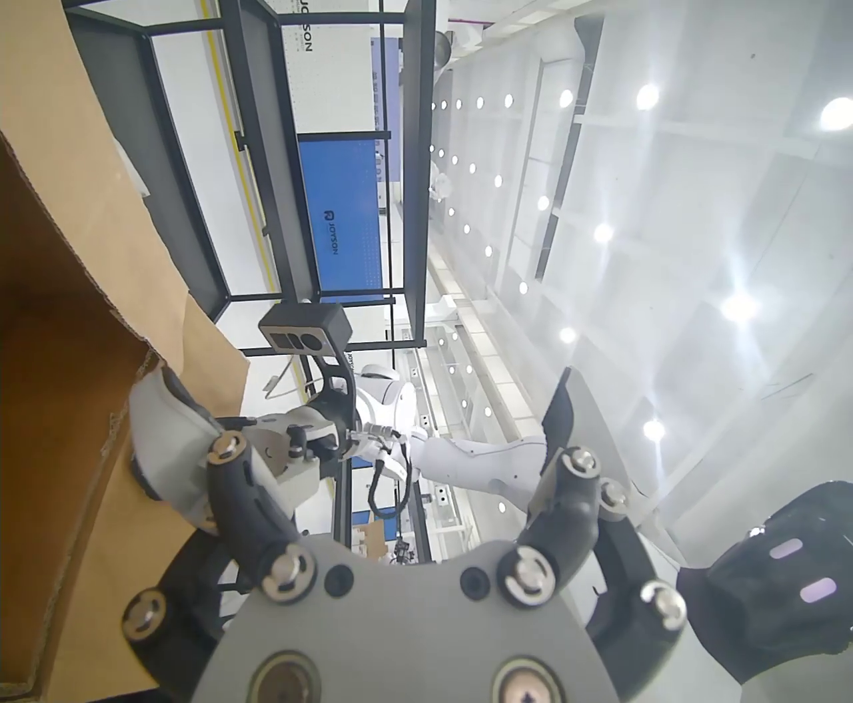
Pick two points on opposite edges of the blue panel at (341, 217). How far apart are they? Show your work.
Physical span ~ 126.6 cm
Opposite edges: (338, 140), (344, 290)
Apparent span = sqrt((344 - 338)**2 + (290 - 140)**2) = 150 px
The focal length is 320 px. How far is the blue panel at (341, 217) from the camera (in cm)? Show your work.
Distance = focal length * physical span / apparent span = 320 * 126.6 / 150 = 270.1 cm
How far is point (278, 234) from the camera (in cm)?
73.2
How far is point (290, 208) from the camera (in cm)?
86.5
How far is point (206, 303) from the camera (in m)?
1.052
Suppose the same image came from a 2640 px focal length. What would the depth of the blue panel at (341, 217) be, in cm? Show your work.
Distance = focal length * physical span / apparent span = 2640 * 126.6 / 150 = 2228.2 cm
